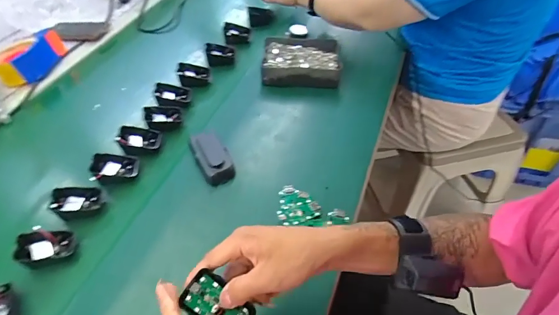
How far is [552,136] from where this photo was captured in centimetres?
127.5

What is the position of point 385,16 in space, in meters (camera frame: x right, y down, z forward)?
(0.238, -0.319, 0.805)

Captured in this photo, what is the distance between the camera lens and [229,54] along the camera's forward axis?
80.0cm

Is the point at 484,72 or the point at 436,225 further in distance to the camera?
the point at 484,72

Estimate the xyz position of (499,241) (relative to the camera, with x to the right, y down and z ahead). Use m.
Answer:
(0.222, 0.085, 0.363)

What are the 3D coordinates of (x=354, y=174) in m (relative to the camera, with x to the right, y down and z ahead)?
(0.159, 0.037, 0.756)

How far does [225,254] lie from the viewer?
0.340 meters

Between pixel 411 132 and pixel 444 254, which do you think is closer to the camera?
pixel 444 254

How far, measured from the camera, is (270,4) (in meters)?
0.899

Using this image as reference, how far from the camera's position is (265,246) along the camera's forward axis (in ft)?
1.100

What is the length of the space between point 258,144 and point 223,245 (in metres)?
0.297

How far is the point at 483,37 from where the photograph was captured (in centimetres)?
73.0

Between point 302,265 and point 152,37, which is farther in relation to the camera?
point 152,37

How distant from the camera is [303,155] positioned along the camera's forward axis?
0.675m

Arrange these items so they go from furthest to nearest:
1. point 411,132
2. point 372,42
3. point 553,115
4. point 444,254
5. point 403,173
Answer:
point 553,115, point 403,173, point 411,132, point 372,42, point 444,254

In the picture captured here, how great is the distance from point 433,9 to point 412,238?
0.515m

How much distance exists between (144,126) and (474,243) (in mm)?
527

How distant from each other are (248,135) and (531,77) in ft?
3.386

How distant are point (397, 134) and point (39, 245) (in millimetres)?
790

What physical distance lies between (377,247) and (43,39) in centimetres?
82.1

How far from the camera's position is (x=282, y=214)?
50.0cm

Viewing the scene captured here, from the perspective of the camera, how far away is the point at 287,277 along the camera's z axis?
0.317 m

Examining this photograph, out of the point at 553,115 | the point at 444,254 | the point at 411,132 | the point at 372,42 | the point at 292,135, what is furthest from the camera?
the point at 553,115
